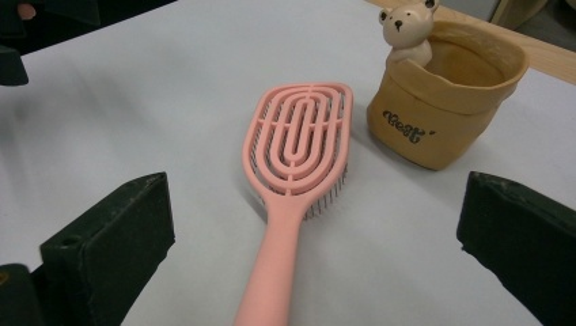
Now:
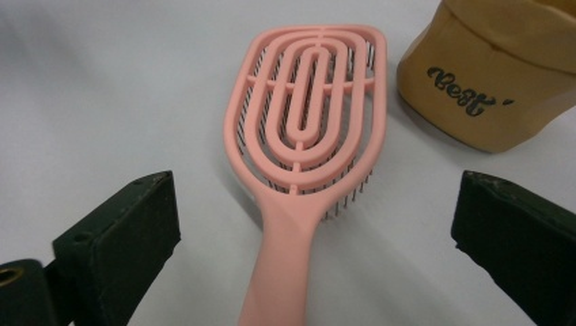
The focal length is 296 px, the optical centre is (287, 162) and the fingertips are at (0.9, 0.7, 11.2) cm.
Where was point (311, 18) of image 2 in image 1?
[305, 78]
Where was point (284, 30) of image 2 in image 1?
[285, 87]
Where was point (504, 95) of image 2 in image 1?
[429, 128]
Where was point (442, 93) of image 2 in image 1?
[393, 127]
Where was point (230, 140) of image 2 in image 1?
[246, 160]
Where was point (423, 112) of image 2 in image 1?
[384, 141]
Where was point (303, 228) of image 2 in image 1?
[294, 218]
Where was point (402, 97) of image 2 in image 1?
[371, 131]
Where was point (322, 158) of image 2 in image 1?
[307, 171]
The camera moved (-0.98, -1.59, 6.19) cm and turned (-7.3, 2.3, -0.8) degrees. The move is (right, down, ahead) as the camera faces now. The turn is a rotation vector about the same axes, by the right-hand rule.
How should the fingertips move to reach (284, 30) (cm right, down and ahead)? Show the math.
Same point in image 1: (285, 87)
Lens distortion: small
Corrected for the turn = (285, 87) rotated by (7.3, -2.3, 0.8) degrees = (274, 45)
Shift in y = 45 - 30 = 15 px
Pixels from centre = 45 - 162 = -117 px
Depth = (focal length * move down - pixels from centre * move ahead) / shift = (296 * (-1.59) - (-117) * 6.19) / 15 = (-470.64 - (-724.23)) / 15 = 253.59 / 15 = 16.9 cm
Right of the camera = (x - centre x) * depth / focal length = (284 - 287) * 16.9 / 296 = -0.2 cm
Down from the camera = (y - centre y) * depth / focal length = (30 - 162) * 16.9 / 296 = -7.5 cm
From the fingertips = (right, down, depth) - fingertips = (-0.2, -7.5, 16.9) - (0.9, 0.7, 11.2) = (-1.1, -8.2, 5.7) cm
Between the fingers? no
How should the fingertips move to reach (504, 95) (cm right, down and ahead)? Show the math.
Same point in image 1: (429, 128)
Lens distortion: small
Corrected for the turn = (429, 128) rotated by (7.3, -2.3, 0.8) degrees = (418, 92)
Shift in x = 418 - 504 = -86 px
Pixels from centre = 418 - 287 = 131 px
Depth = (focal length * move right - pixels from centre * move ahead) / shift = (296 * (-0.98) - 131 * 6.19) / (-86) = (-290.08 - 810.89) / (-86) = -1100.97 / (-86) = 12.8 cm
Right of the camera = (x - centre x) * depth / focal length = (504 - 287) * 12.8 / 296 = 9.4 cm
Down from the camera = (y - centre y) * depth / focal length = (95 - 162) * 12.8 / 296 = -2.9 cm
From the fingertips = (right, down, depth) - fingertips = (9.4, -2.9, 12.8) - (0.9, 0.7, 11.2) = (8.5, -3.6, 1.6) cm
Between the fingers? no
